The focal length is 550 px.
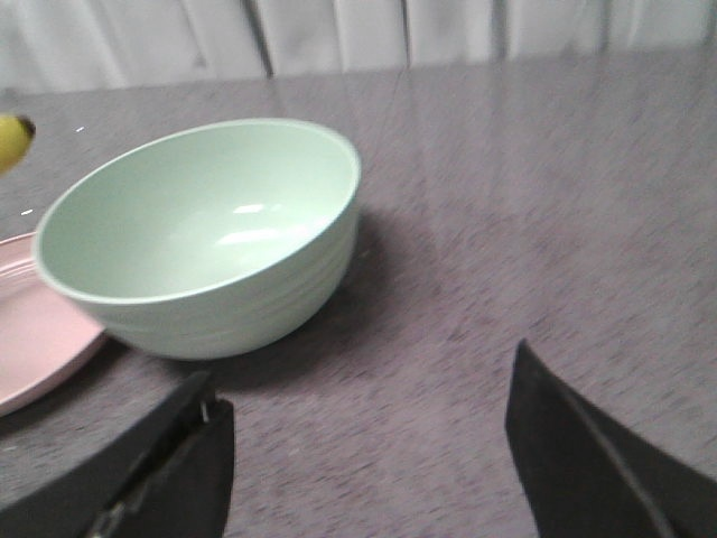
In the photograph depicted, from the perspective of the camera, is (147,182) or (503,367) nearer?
(503,367)

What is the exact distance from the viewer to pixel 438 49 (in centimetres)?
71.0

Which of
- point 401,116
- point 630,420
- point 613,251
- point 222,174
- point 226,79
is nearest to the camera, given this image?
point 630,420

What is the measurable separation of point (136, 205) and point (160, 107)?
38.8cm

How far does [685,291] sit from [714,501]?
12.74 inches

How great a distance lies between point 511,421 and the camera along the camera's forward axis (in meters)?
0.112

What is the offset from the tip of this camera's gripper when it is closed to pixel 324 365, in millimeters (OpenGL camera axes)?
(-22, -36, -227)

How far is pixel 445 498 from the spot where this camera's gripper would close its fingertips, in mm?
178

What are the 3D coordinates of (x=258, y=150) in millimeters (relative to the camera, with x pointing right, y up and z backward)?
(-73, 79, -417)

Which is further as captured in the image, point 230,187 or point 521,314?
point 230,187

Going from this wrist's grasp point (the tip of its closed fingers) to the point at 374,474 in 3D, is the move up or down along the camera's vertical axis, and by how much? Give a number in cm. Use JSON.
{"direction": "down", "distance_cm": 7.9}

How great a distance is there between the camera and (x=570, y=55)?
67.3cm

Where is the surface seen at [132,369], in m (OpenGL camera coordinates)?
(-0.146, -0.075, -0.366)

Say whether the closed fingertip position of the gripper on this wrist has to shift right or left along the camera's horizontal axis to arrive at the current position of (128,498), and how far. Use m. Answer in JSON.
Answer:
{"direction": "left", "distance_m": 0.032}

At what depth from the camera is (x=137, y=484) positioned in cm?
7.5

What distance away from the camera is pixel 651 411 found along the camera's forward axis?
286 mm

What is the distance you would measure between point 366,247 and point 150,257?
0.161 metres

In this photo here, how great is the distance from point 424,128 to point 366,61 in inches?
8.23

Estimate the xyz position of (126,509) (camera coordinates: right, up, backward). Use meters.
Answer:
(-0.029, -0.032, -0.070)

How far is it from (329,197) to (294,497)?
7.77 inches

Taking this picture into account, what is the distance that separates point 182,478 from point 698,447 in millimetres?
269

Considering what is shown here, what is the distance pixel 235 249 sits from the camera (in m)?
0.428

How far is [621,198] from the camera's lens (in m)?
0.431

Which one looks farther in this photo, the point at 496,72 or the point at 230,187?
the point at 496,72

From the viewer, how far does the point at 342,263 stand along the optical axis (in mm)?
333

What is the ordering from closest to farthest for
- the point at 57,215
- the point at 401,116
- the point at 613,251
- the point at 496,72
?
the point at 57,215 < the point at 613,251 < the point at 401,116 < the point at 496,72

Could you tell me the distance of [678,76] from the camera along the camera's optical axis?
1.911 ft
